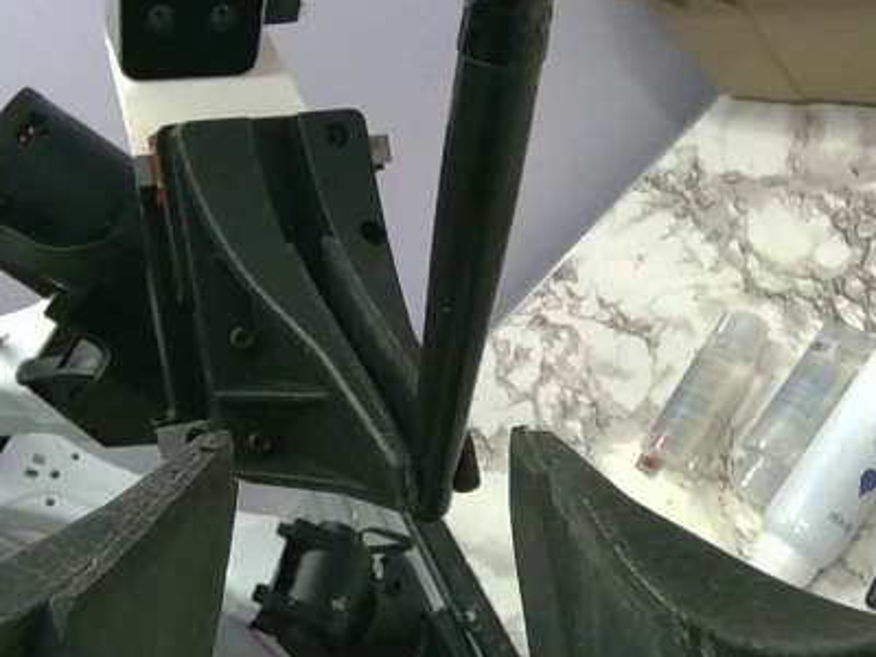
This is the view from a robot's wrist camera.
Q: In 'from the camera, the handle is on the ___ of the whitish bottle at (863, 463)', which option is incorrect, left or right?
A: right
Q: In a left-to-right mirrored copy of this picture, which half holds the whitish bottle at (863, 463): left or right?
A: left
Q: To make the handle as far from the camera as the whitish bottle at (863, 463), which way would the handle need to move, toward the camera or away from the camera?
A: away from the camera
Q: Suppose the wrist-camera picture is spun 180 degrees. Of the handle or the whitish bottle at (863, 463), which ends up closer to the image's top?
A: the whitish bottle
